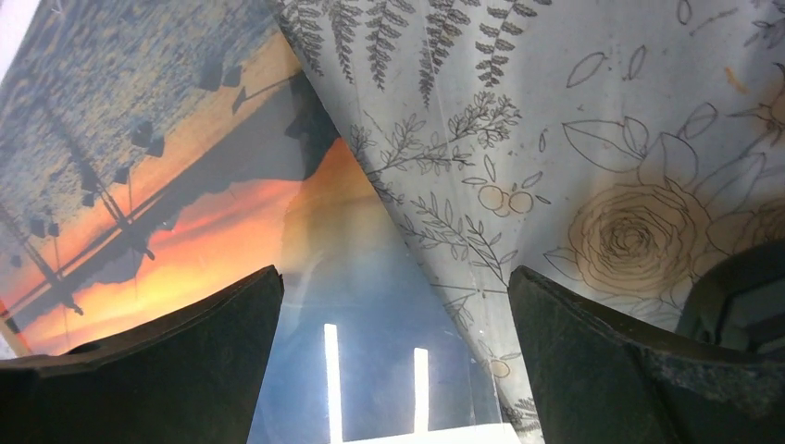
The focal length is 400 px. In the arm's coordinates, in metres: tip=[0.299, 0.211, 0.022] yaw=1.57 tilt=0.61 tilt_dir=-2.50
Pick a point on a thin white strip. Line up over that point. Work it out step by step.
Thin white strip: pixel (330, 330)
Where the gripper would land: (411, 255)
Error right in the image ~ -0.041 m
Error up in the image ~ -0.048 m
Image right, in the arm's axes = (cos(yaw), sin(yaw)) = (cos(1.57), sin(1.57)) = (0.001, 1.000)
Image up, in the arm's axes = (-sin(yaw), cos(yaw)) = (-1.000, 0.001)
Move = error right * image right + error up * image up = -0.041 * (0.001, 1.000) + (-0.048) * (-1.000, 0.001) = (0.048, -0.041) m
Goal = tip + move = (0.299, 0.211) + (0.048, -0.041) = (0.347, 0.170) m
Distance to move = sqrt(0.048**2 + (-0.041)**2) = 0.063 m
Lined up before moving (within 0.02 m)? 0.063 >= 0.02, so no
